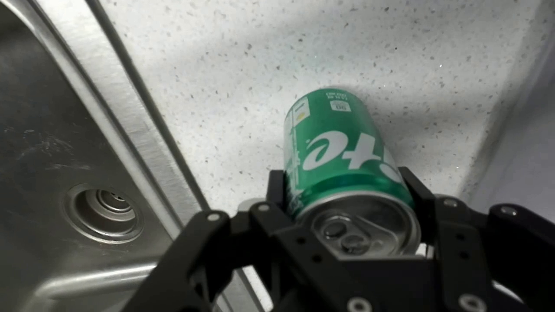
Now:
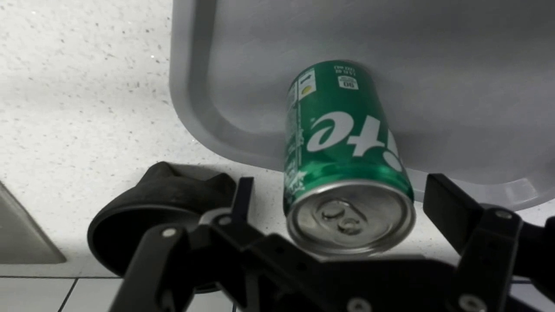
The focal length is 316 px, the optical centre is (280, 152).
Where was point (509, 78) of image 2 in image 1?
out of view
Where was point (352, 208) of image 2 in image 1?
moved
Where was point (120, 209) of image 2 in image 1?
out of view
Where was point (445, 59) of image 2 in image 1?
out of view
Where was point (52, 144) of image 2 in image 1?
hidden
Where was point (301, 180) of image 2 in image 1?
moved
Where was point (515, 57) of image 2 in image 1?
out of view
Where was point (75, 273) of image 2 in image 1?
out of view
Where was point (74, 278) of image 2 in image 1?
out of view
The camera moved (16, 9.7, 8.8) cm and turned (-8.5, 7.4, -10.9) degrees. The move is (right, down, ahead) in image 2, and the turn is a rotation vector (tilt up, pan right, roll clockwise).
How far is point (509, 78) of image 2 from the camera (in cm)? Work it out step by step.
In image 1: out of view, so can't triangulate
Depth by eye ~ 20.0 cm
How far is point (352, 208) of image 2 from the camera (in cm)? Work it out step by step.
In image 1: it moved, so can't triangulate
Depth by eye ~ 13.5 cm
